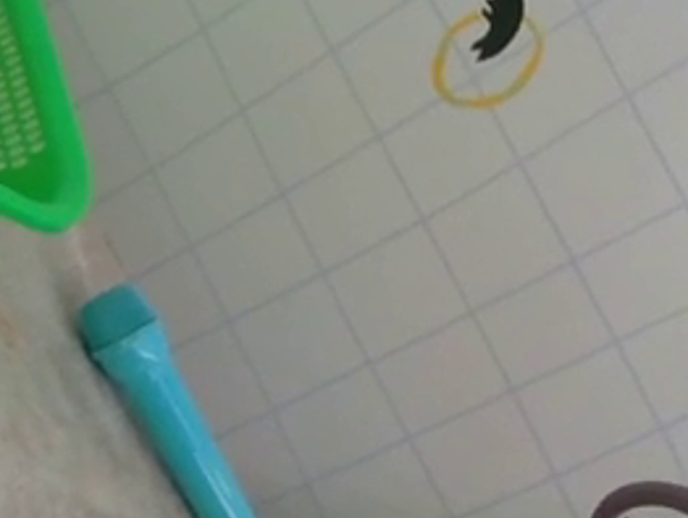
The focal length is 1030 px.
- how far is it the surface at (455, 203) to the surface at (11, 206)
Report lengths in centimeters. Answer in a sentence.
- The vector from the surface at (455, 203) to the surface at (11, 206) has a length of 38.4 centimeters.
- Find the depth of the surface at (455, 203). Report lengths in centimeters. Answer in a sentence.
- The camera is separated from the surface at (455, 203) by 76.7 centimeters.
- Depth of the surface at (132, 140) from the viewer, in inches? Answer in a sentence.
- The camera is separated from the surface at (132, 140) by 32.9 inches.
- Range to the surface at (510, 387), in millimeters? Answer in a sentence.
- The surface at (510, 387) has a depth from the camera of 757 millimeters.
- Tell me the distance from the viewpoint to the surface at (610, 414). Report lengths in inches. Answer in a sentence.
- The distance between the lens and the surface at (610, 414) is 29.1 inches.
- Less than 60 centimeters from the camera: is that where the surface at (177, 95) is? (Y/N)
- N
